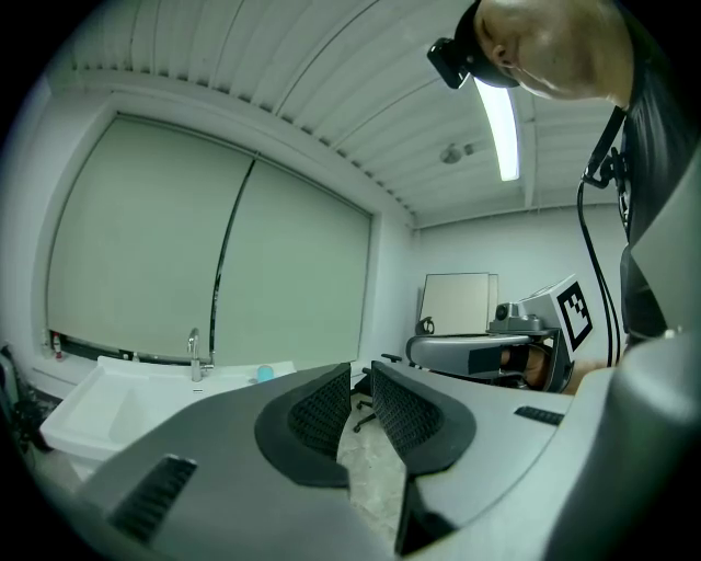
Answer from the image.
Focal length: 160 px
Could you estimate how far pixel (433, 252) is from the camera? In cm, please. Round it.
The estimated depth of pixel (433, 252) from the camera is 278 centimeters.
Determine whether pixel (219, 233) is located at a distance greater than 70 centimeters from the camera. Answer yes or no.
yes
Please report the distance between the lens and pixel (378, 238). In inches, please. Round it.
Along the camera's viewing axis, pixel (378, 238) is 95 inches out.
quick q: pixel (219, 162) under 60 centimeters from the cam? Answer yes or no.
no
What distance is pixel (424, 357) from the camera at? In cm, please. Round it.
The estimated depth of pixel (424, 357) from the camera is 13 centimeters.
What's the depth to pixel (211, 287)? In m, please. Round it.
The distance from the camera to pixel (211, 287) is 1.17 meters.
